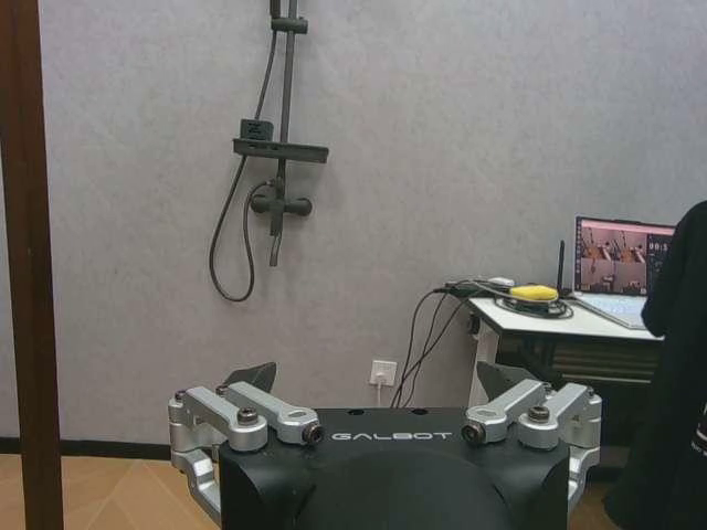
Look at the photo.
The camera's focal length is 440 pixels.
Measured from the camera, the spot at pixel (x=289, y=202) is 1.37 meters away.
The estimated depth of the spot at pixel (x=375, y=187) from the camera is 1.42 meters.
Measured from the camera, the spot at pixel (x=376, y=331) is 1.51 meters away.
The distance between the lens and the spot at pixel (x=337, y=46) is 1.33 meters.
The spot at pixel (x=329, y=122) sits 1.37 meters from the camera.
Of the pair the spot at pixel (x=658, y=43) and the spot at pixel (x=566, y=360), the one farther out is the spot at pixel (x=658, y=43).
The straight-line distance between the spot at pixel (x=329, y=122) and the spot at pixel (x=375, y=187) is 0.25 meters.
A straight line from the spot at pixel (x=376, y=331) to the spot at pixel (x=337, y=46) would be 0.93 meters long.
